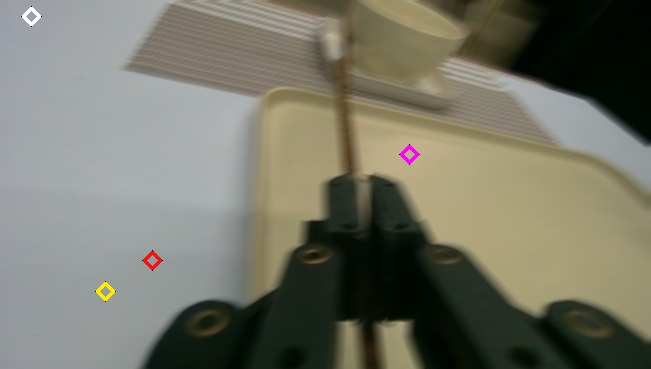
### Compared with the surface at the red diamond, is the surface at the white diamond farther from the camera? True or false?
true

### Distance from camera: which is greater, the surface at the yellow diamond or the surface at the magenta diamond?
the surface at the magenta diamond

